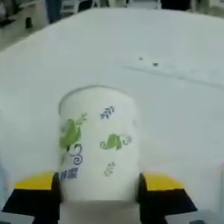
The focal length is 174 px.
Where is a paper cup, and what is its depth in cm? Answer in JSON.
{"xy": [97, 144], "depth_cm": 10.0}
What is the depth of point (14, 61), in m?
0.406
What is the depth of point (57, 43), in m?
0.458
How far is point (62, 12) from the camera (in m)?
2.615
